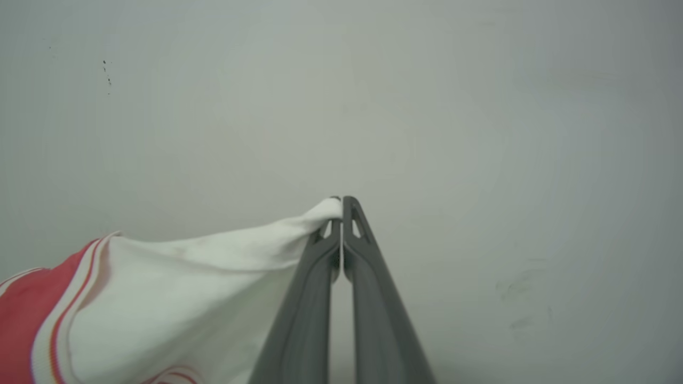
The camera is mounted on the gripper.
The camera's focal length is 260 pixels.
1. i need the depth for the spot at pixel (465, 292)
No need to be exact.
About 18 inches
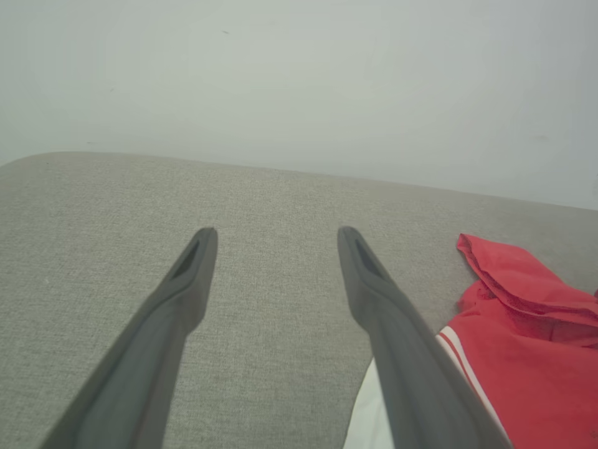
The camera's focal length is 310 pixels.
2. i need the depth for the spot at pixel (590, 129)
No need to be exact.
About 24 inches
